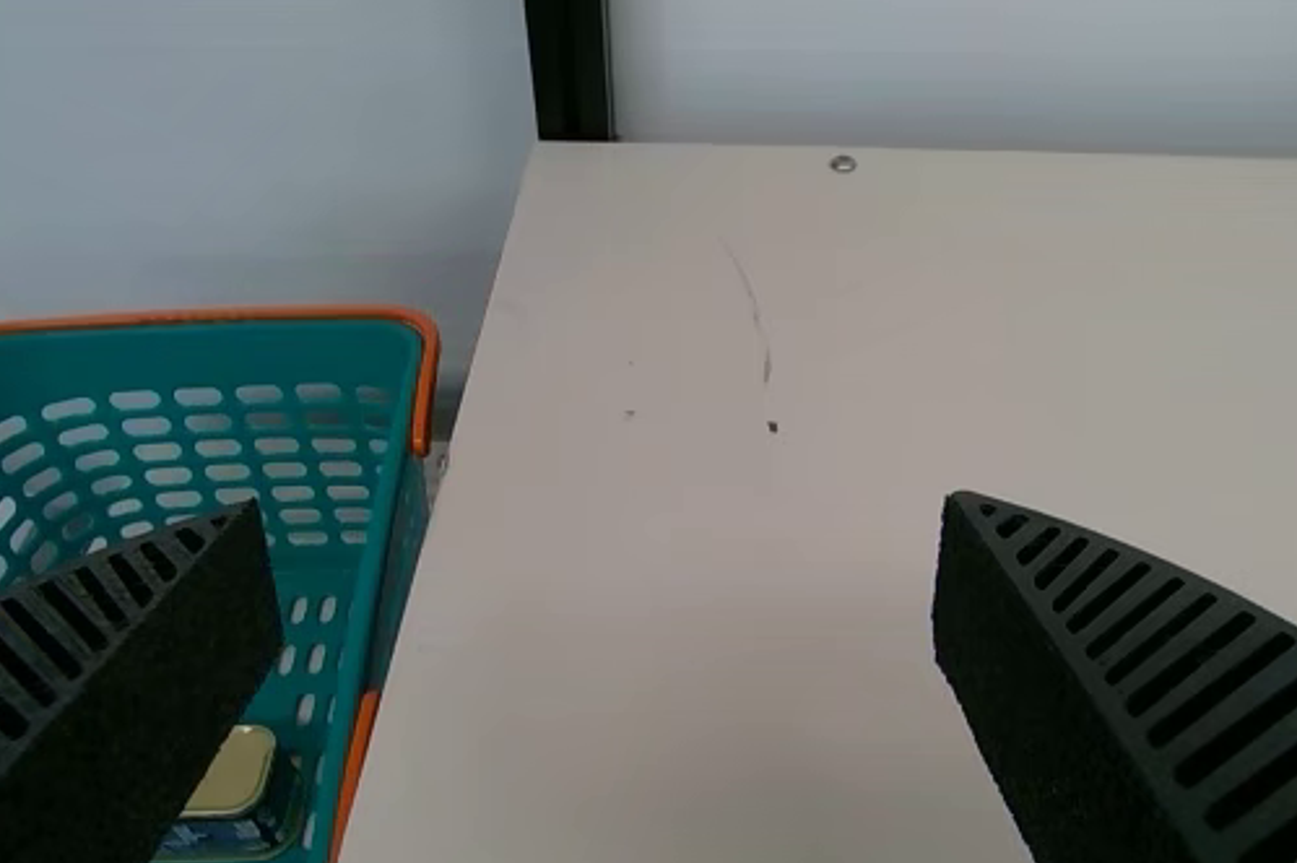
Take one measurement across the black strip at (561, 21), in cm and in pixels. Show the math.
Physical size: about 3.9 cm
Opposite edges: (528, 23), (604, 20)
Apparent size = sqrt((604 - 528)^2 + (23 - 20)^2) = 76 px
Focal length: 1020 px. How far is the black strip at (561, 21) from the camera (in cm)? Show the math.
Distance = focal length * physical size / apparent size = 1020 * 3.9 / 76 = 52.3 cm
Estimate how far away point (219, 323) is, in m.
0.519
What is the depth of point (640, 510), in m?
0.386
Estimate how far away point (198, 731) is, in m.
0.112
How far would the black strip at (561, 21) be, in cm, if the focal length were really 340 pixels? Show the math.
Distance = focal length * physical size / apparent size = 340 * 3.9 / 76 = 17.4 cm
